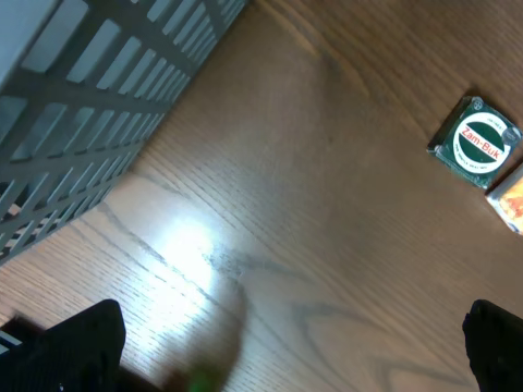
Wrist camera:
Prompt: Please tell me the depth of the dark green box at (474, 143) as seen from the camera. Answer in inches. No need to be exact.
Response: Approximately 13 inches.

